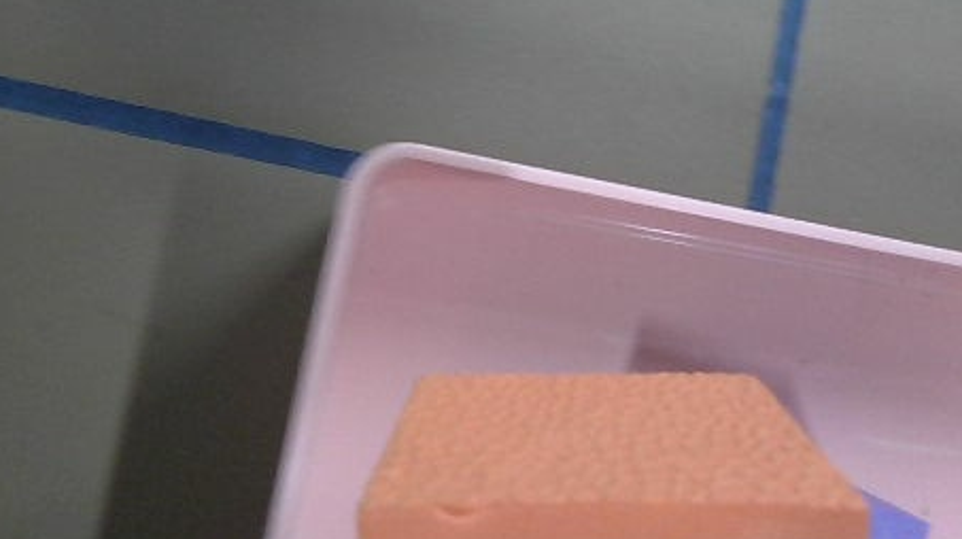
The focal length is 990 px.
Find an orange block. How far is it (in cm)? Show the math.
Pixel: (608, 508)
Opposite edges: (362, 503), (867, 503)
Size in the image = 867 − 362 = 505 px
True size ≈ 5.1 cm
Depth = focal length × true size / size in the image = 990 × 5.1 / 505 = 10.0 cm
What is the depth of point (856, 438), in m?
0.38
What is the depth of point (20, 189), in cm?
31.9
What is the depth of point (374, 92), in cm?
34.5
